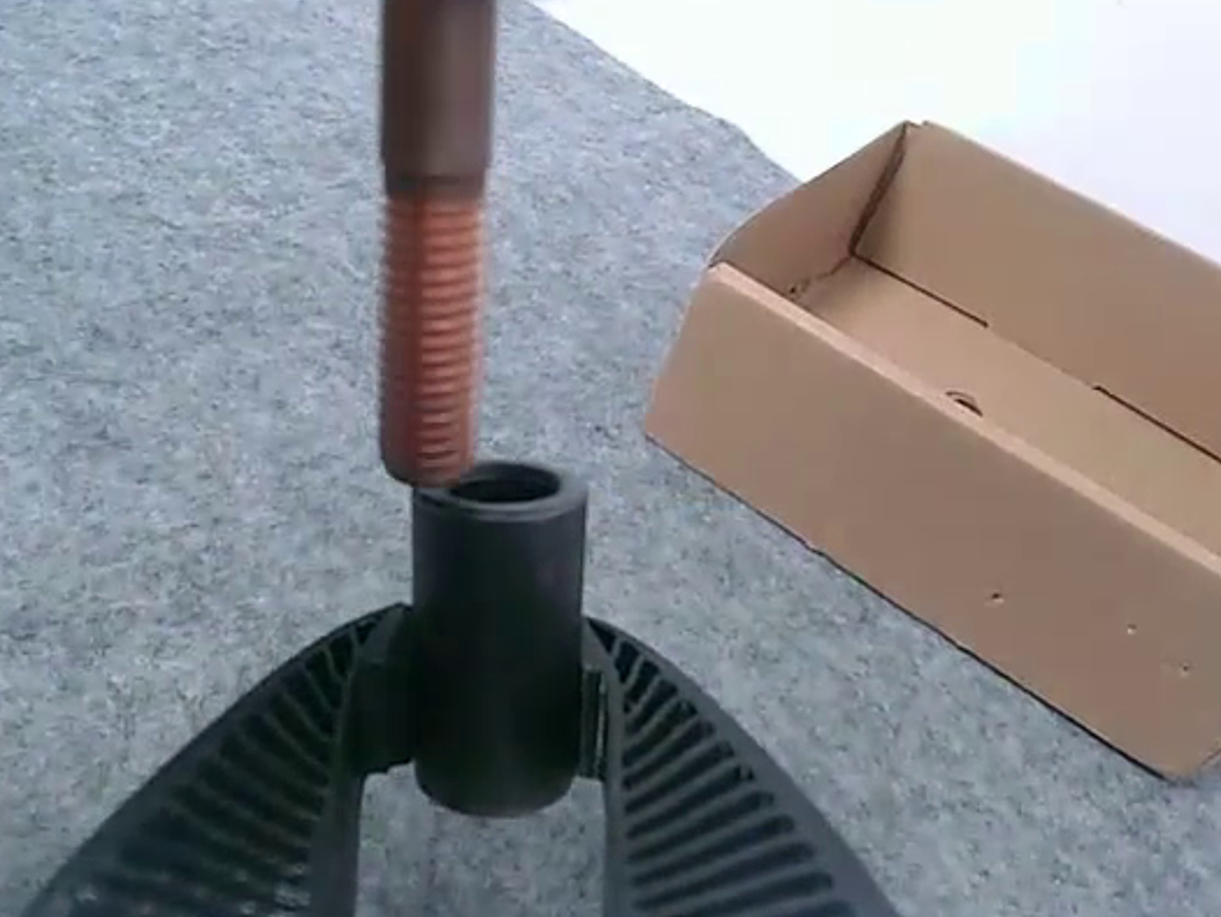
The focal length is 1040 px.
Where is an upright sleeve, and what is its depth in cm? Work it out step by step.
Position in the image: (495, 637)
Opposite edges: (499, 460), (499, 816)
Span in pixels = 816 - 460 = 356 px
Real span ~ 4.2 cm
Depth = focal length * real span / span in pixels = 1040 * 4.2 / 356 = 12.3 cm
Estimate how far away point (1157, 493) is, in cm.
39.5
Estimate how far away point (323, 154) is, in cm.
41.7
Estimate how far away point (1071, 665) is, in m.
0.294
